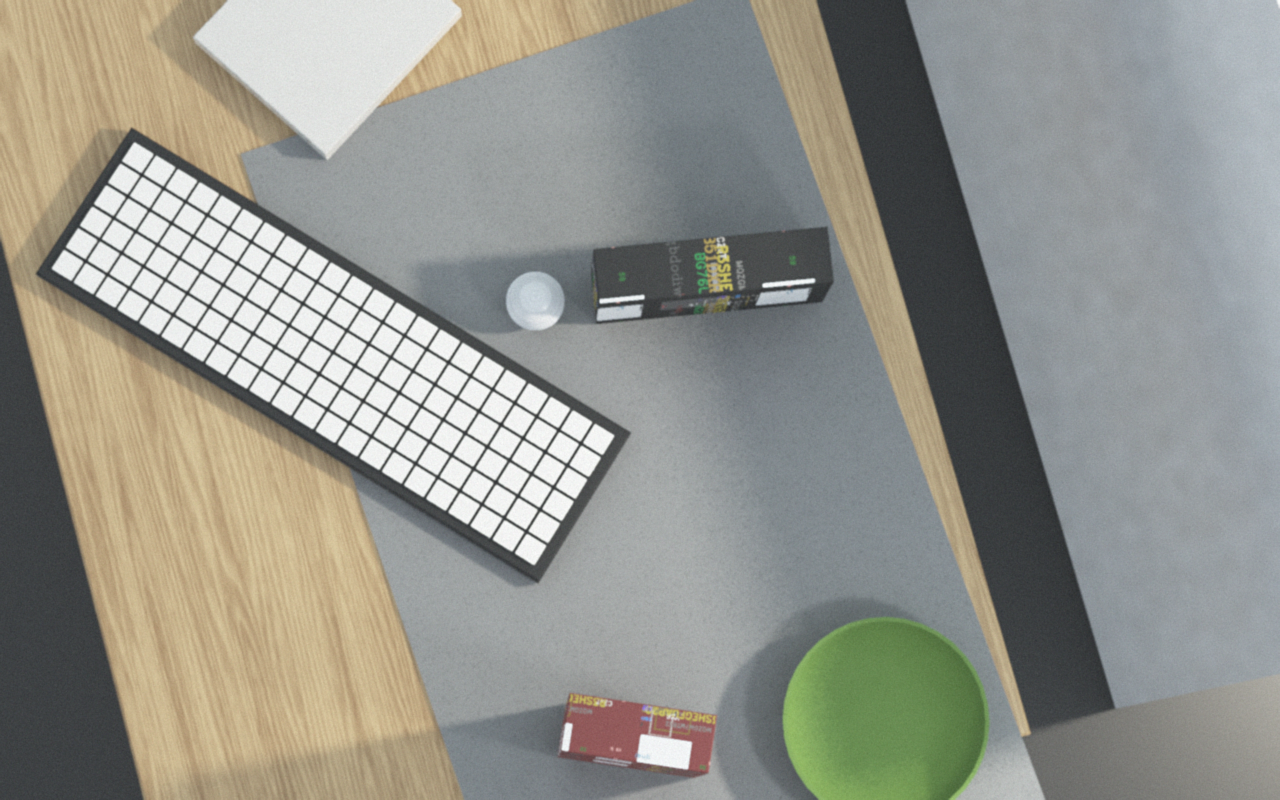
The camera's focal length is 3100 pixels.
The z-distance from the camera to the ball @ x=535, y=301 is 2.3 meters.
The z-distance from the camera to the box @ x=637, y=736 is 2.1 meters.
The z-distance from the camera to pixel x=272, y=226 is 2.3 meters.
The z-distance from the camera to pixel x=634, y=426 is 2.3 meters.
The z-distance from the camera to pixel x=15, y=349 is 3.2 meters.
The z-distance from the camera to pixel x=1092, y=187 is 2.6 meters.
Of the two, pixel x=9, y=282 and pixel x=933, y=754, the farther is pixel x=9, y=282.
